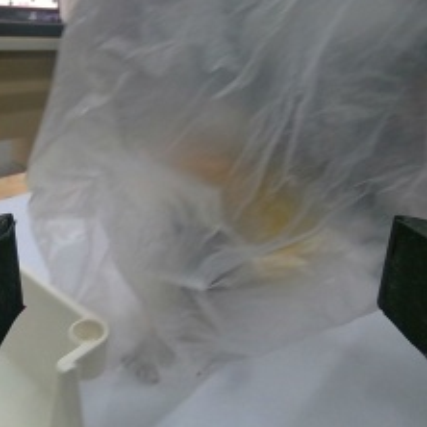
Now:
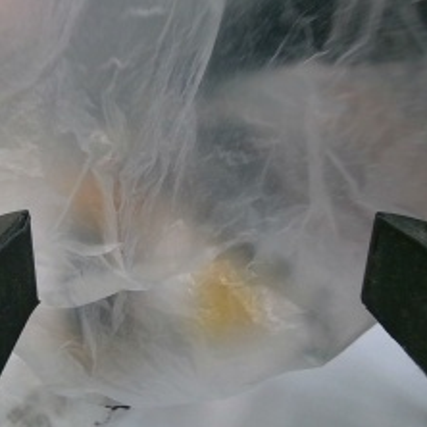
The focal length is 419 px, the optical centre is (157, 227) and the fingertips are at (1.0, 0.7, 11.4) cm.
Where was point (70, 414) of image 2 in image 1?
[176, 365]
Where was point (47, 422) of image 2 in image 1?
[154, 369]
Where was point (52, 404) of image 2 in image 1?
[158, 356]
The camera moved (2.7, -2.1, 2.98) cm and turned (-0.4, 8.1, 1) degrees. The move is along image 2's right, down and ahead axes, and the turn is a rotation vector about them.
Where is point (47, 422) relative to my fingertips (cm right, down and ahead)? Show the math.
In image 1: (154, 369)
Lens distortion: small
With the camera's turn undone = (154, 369) rotated by (0.4, -8.1, -1) degrees = (97, 368)
Shift in y = 368 - 422 = -54 px
Pixels from centre = 368 - 227 = 141 px
Depth = (focal length · move down - pixels from centre · move ahead) / shift = (419 · (-2.1) - 141 · 2.98) / (-54) = (-879.9 - 420.18) / (-54) = -1300.08 / (-54) = 24.1 cm
Right of the camera = (x - centre x) · depth / focal length = (47 - 157) · 24.1 / 419 = -6.3 cm
Down from the camera = (y - centre y) · depth / focal length = (422 - 227) · 24.1 / 419 = 11.2 cm
Offset = (right, down, depth) - fingertips = (-6.3, 11.2, 24.1) - (1.0, 0.7, 11.4) = (-7.3, 10.5, 12.7) cm
Between the fingers? no
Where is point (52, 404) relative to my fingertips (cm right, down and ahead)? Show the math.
In image 1: (158, 356)
Lens distortion: small
With the camera's turn undone = (158, 356) rotated by (0.4, -8.1, -1) degrees = (101, 354)
Shift in y = 354 - 404 = -50 px
Pixels from centre = 354 - 227 = 127 px
Depth = (focal length · move down - pixels from centre · move ahead) / shift = (419 · (-2.1) - 127 · 2.98) / (-50) = (-879.9 - 378.46) / (-50) = -1258.36 / (-50) = 25.2 cm
Right of the camera ≈ -6.4 cm
Down from the camera ≈ 10.8 cm
Offset = (right, down, depth) - fingertips = (-6.4, 10.8, 25.2) - (1.0, 0.7, 11.4) = (-7.4, 10.1, 13.8) cm
Between the fingers? no
